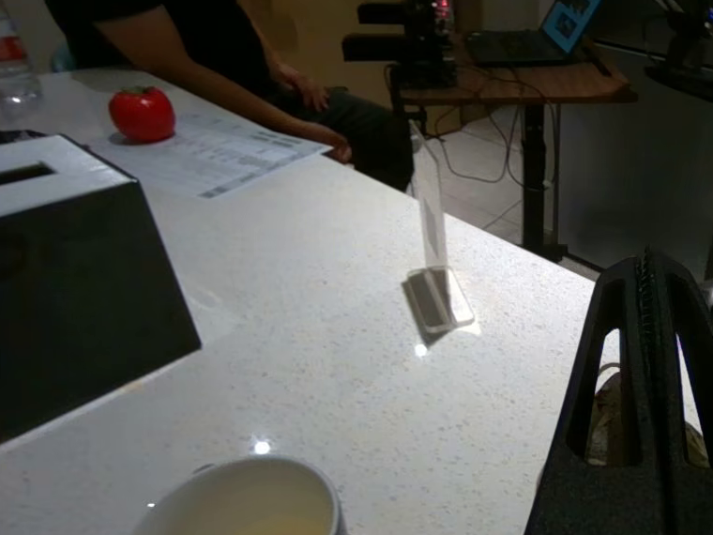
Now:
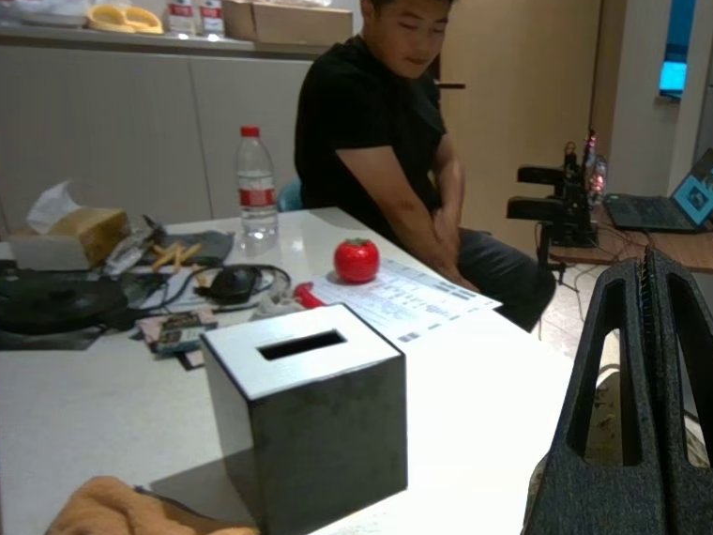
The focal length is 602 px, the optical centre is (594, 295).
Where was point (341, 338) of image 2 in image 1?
[48, 171]
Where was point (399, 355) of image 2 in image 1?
[129, 184]
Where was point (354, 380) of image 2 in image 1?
[63, 217]
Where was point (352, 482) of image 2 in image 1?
[115, 346]
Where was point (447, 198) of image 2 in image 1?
[267, 46]
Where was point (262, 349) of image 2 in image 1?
out of view
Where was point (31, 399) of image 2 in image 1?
out of view
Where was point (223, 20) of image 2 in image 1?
out of view
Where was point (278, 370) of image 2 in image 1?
out of view
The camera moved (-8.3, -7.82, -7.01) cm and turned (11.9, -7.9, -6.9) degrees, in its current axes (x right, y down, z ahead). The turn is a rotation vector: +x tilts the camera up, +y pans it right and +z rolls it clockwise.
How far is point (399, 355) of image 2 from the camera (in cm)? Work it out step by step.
Match in image 1: (129, 184)
Lens distortion: small
With the camera's turn undone = (129, 184) rotated by (-11.9, 7.9, 6.9) degrees = (265, 270)
Parallax in x = 265 - 399 = -134 px
Pixels from centre = 265 - 594 = -329 px
Depth = (focal length * move right - pixels from centre * move ahead) / parallax = (602 * (-8.3) - (-329) * (-7.01)) / (-134) = (-4996.6 - 2306.29) / (-134) = -7302.89 / (-134) = 54.5 cm
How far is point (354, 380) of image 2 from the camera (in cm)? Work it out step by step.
Match in image 1: (63, 217)
Lens distortion: too large to triangulate
Estimated depth ≈ 52.3 cm
